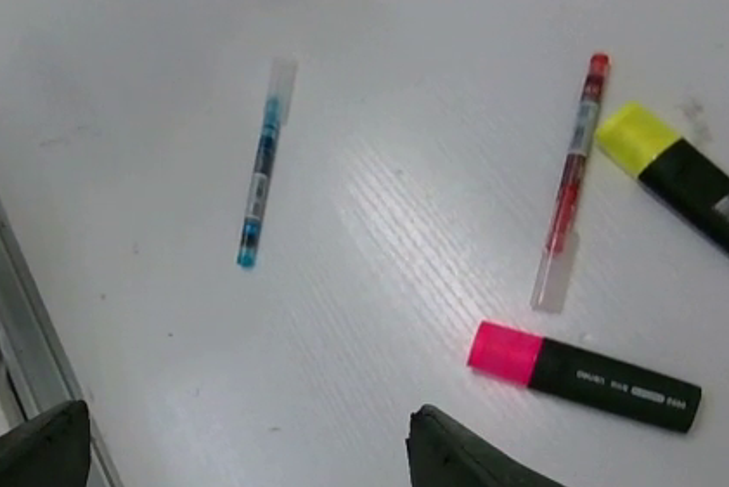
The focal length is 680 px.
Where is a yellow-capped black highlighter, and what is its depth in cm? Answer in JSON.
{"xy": [645, 146], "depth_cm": 33.4}
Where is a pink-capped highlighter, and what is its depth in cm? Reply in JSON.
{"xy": [541, 363], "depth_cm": 33.4}
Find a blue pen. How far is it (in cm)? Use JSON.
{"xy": [283, 75], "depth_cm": 44.7}
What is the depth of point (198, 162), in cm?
46.2
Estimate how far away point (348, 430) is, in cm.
38.2
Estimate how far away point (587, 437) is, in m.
0.33
